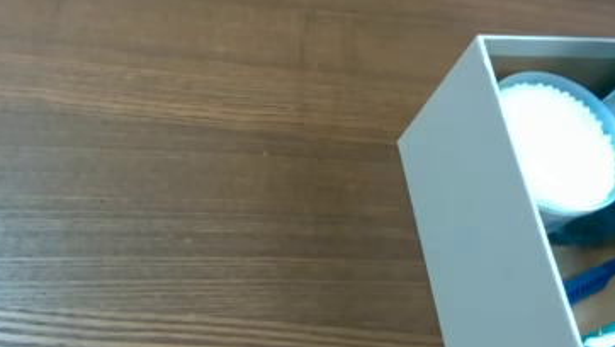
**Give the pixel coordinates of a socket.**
I can't spot any socket.

**What's nearer the camera in this picture, the spot at <262, 39> or the jar located at <556, 147>? Tell me briefly.**
The jar located at <556, 147> is closest.

